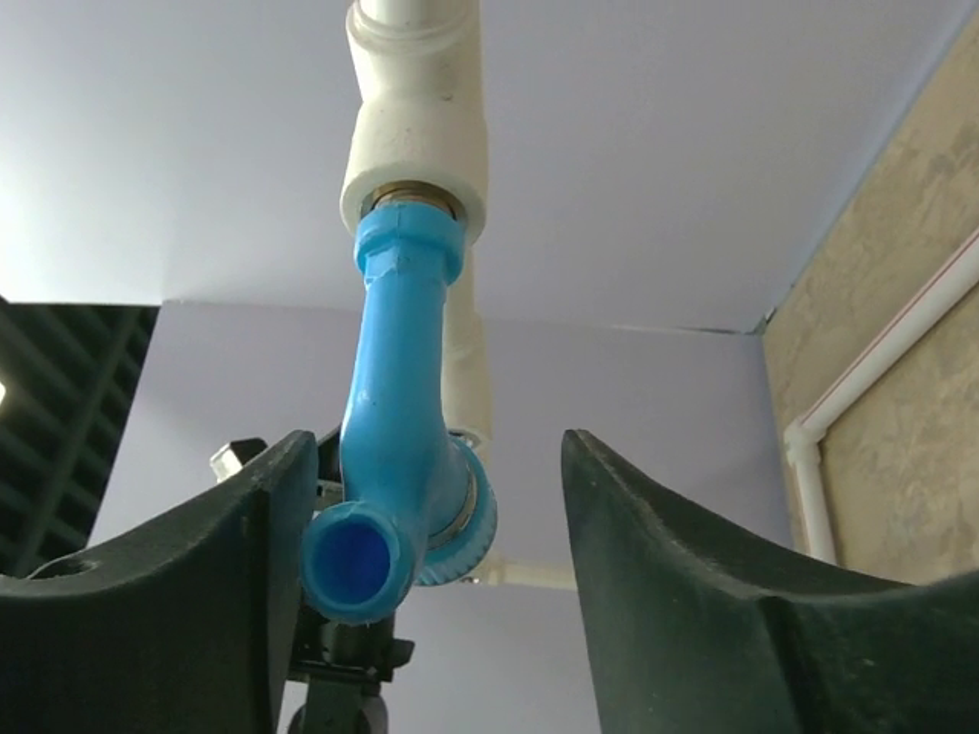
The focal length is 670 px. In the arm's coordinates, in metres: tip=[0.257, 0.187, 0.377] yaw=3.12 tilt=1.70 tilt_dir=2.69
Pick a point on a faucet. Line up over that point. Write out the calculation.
Faucet: at (398, 383)
Where the gripper would land: right of the image
Offset right in the image ≈ -0.003 m
Offset up in the image ≈ -0.016 m
Image right, in the arm's axes = (cos(yaw), sin(yaw)) = (cos(3.12), sin(3.12)) = (-1.000, 0.022)
Image up, in the arm's axes = (-sin(yaw), cos(yaw)) = (-0.022, -1.000)
Move = offset right × image right + offset up × image up = -0.003 × (-1.000, 0.022) + (-0.016) × (-0.022, -1.000) = (0.003, 0.016) m
New position = tip + move = (0.257, 0.187) + (0.003, 0.016) = (0.260, 0.203) m
Length of the move = √(0.003² + 0.016²) = 0.016 m
Lined up before moving (within 0.02 m)? 0.016 < 0.02, so yes
